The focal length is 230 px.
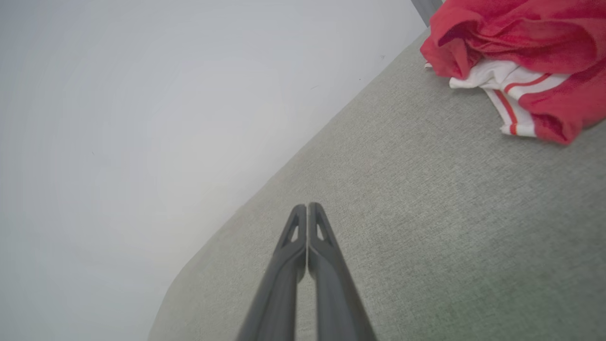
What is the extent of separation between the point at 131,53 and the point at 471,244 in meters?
0.573

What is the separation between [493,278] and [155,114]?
59.3 cm

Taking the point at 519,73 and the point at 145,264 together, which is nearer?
the point at 519,73

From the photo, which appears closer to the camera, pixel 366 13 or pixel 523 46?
pixel 523 46

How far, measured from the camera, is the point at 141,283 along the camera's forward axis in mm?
696

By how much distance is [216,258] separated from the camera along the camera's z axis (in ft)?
1.385

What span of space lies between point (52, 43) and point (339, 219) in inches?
22.26

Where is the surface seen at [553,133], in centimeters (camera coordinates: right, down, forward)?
(14.3, -2.2, 12.6)

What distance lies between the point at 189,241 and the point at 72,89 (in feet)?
1.534

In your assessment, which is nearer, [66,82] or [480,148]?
[480,148]

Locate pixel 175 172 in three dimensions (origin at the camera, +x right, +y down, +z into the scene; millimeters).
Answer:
(-315, 3, 571)

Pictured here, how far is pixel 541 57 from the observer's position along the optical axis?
0.468 feet

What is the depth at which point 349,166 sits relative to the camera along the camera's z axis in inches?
10.45

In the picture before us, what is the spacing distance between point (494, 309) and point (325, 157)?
0.238m

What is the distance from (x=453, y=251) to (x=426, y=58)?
0.176m

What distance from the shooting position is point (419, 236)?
163mm

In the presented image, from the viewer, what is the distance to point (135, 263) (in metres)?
0.660

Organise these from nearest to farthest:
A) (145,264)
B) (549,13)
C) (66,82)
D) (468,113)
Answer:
(549,13)
(468,113)
(66,82)
(145,264)

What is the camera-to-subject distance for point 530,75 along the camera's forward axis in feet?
0.495

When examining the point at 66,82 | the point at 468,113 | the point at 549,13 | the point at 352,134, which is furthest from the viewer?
the point at 66,82

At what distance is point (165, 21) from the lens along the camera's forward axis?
411 millimetres

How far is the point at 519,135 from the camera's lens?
0.148 meters

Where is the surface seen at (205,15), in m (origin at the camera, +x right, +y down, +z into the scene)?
(-0.186, -0.298, 0.435)
